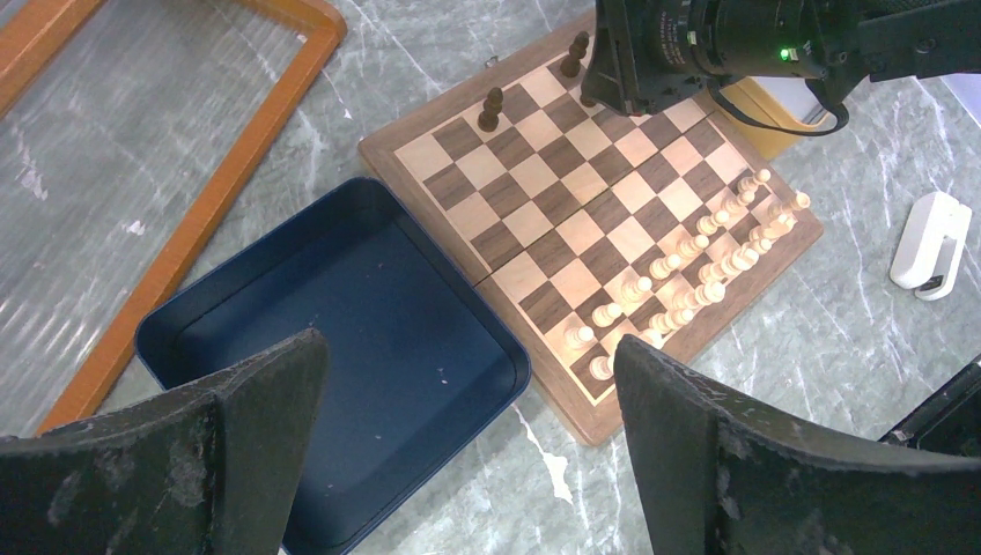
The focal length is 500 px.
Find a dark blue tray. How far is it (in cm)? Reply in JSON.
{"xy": [348, 274], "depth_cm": 37.8}
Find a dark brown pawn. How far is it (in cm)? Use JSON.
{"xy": [495, 97], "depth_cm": 37.2}
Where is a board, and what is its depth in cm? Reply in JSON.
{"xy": [557, 199], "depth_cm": 39.8}
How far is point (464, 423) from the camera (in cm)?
36.1
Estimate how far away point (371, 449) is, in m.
0.35
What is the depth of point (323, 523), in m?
0.33
